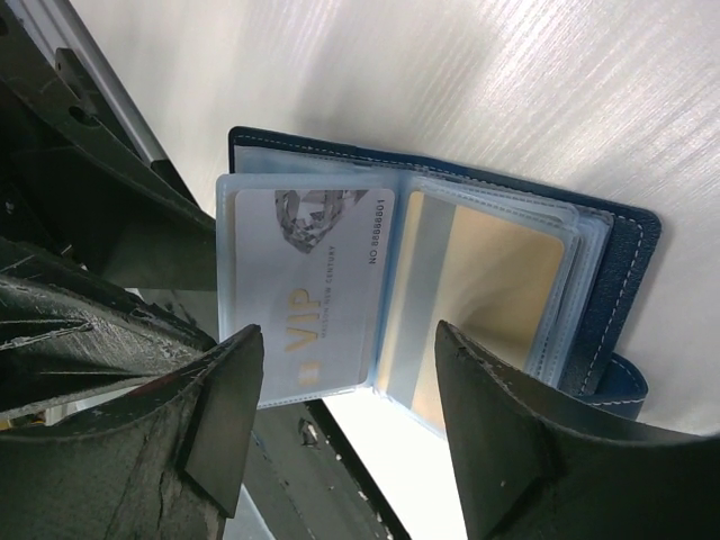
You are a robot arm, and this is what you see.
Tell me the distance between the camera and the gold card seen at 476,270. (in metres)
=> 0.144
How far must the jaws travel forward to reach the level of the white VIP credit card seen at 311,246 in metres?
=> 0.024
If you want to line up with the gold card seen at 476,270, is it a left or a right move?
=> right
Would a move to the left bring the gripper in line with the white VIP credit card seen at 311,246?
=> yep
